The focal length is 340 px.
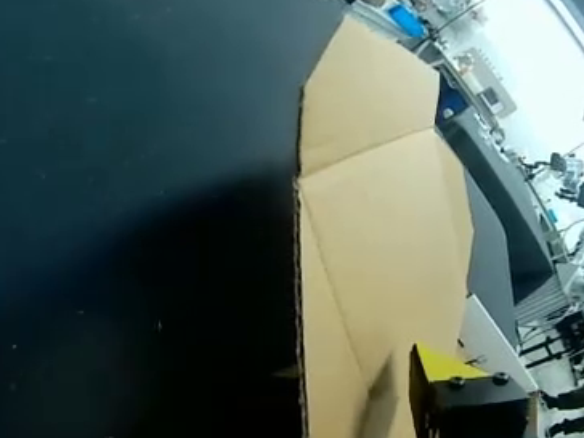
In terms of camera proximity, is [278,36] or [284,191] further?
[278,36]

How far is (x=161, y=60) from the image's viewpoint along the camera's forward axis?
21.3 cm

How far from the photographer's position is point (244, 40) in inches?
11.91

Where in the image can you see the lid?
[374,233]

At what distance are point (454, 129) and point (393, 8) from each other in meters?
1.080

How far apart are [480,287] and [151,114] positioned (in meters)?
0.402

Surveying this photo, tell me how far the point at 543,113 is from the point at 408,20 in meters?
3.135

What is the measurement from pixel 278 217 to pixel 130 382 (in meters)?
0.134

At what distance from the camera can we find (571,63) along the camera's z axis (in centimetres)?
293.4

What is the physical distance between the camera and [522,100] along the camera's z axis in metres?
3.508

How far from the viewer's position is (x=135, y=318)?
0.126 metres

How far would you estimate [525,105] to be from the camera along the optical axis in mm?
3501

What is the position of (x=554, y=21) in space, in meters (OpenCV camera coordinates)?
(3.188, -2.713, 2.863)

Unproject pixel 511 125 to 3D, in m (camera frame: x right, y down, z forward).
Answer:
(2.840, -1.299, 3.703)

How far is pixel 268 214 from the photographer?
0.209 meters

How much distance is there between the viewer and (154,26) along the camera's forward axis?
22.4 cm

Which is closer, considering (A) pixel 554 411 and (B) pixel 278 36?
(B) pixel 278 36

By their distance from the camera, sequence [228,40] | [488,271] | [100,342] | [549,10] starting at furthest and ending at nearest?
[549,10], [488,271], [228,40], [100,342]
